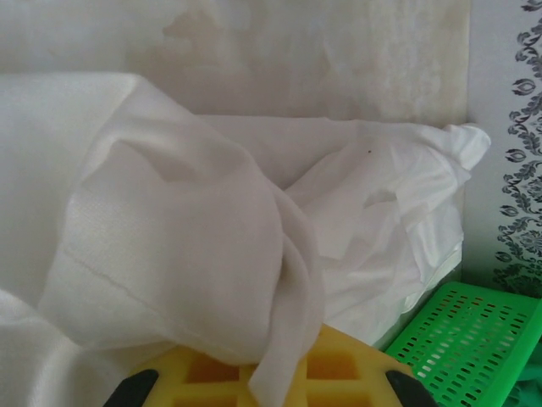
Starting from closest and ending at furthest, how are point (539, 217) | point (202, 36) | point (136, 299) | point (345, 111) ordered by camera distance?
point (136, 299), point (202, 36), point (345, 111), point (539, 217)

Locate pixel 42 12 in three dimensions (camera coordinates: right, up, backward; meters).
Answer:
(-0.070, 0.060, -0.101)

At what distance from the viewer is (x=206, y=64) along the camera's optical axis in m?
0.138

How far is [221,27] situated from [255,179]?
9.5cm

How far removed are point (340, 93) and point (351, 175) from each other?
0.169ft

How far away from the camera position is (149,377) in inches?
2.41

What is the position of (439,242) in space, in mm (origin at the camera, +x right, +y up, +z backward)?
(140, -29, -276)

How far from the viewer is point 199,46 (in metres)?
0.134

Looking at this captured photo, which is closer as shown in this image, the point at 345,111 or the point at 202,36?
the point at 202,36

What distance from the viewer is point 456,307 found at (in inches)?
12.78

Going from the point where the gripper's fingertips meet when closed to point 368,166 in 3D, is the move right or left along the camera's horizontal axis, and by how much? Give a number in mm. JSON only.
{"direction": "right", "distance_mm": 52}

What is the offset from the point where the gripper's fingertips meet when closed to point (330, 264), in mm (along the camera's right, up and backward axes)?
(31, 5, -83)

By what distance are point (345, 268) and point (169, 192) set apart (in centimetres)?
13.9

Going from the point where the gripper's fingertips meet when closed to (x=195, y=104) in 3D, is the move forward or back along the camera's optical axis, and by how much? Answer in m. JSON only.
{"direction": "forward", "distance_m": 0.046}

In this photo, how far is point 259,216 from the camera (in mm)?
71

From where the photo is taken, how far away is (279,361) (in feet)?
0.213

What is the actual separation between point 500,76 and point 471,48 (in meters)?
0.033

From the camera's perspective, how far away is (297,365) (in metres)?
0.065

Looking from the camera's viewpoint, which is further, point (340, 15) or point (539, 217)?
point (539, 217)

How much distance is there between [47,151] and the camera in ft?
0.263

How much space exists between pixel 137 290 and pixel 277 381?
0.031 m

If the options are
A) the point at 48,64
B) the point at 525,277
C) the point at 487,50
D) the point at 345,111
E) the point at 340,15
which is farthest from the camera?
the point at 525,277

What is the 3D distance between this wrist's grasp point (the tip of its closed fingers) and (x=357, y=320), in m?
0.138

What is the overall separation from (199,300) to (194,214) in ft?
0.053

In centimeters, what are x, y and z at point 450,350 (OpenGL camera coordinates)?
(15.3, -12.3, -28.2)

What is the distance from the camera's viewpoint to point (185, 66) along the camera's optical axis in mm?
132

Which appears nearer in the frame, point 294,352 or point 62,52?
point 294,352
